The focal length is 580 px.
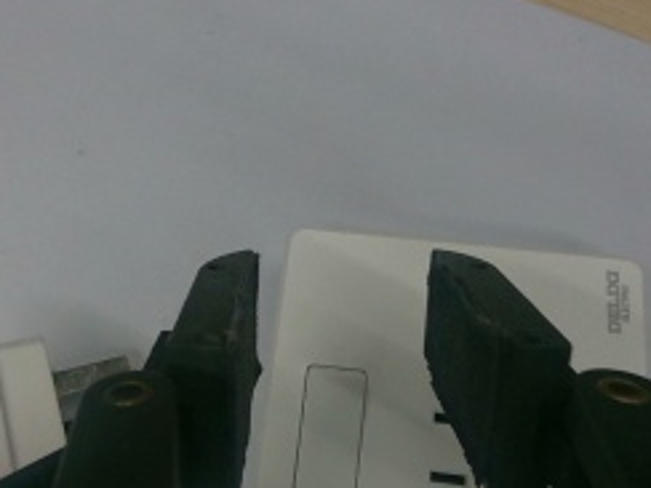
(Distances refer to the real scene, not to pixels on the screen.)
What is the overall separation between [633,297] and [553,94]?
0.236 ft

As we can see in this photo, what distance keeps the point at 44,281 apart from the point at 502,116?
0.480ft

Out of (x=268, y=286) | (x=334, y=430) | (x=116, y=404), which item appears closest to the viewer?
(x=116, y=404)

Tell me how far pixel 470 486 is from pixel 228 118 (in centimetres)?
12.5

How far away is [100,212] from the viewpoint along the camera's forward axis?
0.175 meters

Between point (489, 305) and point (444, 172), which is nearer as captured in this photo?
point (489, 305)

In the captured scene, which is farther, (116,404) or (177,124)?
(177,124)

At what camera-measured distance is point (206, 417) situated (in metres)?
0.072

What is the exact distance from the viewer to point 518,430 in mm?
76

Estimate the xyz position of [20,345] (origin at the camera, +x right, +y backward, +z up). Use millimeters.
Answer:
(-71, -131, -24)

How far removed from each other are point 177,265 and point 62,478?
11.7 centimetres

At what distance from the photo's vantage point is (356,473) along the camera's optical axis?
12.5cm

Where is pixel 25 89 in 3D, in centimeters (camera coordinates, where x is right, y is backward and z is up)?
(-10.1, -19.0, 5.2)

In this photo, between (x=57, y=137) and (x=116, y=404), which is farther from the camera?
(x=57, y=137)

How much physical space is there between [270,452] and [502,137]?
113 millimetres

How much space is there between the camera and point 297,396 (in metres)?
0.130

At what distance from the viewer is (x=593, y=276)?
13.7 cm

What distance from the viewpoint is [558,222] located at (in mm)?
168

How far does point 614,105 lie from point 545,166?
0.029 meters

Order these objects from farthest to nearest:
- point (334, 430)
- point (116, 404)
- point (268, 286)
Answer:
1. point (268, 286)
2. point (334, 430)
3. point (116, 404)

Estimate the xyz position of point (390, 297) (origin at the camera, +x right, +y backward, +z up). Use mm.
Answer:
(15, -137, -13)

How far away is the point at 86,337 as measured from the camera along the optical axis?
6.45 inches

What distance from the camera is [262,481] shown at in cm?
12.5
